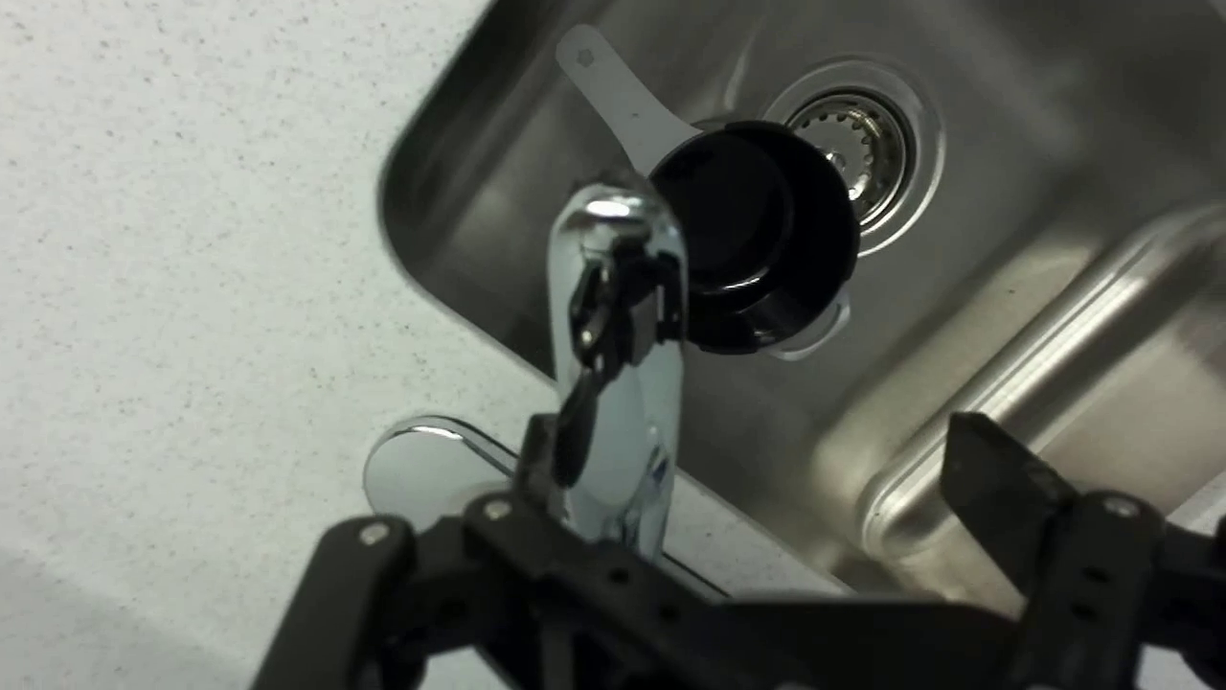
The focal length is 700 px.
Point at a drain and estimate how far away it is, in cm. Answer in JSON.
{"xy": [853, 108], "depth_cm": 41.1}
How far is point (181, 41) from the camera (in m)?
0.242
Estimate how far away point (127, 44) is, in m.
0.242
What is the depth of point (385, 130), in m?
0.255
